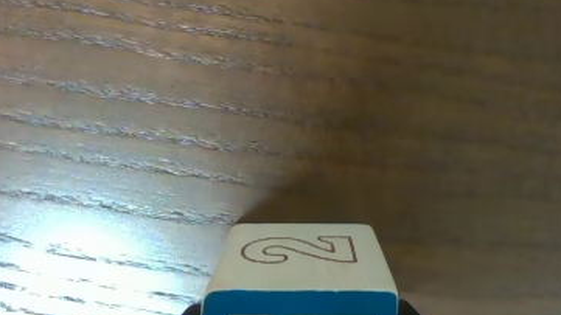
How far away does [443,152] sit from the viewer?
101mm

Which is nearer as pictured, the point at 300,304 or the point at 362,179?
the point at 300,304

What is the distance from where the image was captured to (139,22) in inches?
3.96

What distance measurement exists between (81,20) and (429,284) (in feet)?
0.297

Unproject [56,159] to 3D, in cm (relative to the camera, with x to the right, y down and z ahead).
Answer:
(-4.7, 0.0, 10.6)

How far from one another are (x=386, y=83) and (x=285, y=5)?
2.5cm

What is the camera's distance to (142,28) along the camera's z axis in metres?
0.101

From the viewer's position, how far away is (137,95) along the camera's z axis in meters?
0.104

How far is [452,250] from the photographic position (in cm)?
10.6

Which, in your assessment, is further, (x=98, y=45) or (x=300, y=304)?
(x=98, y=45)

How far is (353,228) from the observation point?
101 millimetres

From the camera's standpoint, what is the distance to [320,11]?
0.098 m

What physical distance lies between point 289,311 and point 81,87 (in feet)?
0.205

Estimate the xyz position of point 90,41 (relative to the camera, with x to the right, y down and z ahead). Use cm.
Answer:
(-3.8, -2.3, 10.2)

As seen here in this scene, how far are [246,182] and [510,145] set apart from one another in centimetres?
5.4

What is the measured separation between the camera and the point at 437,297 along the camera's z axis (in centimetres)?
10.9

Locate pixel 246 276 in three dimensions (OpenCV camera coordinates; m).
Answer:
(-0.005, 0.019, 0.081)

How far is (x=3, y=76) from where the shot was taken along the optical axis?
104 mm

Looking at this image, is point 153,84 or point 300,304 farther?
point 153,84

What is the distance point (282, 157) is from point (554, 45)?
58 millimetres
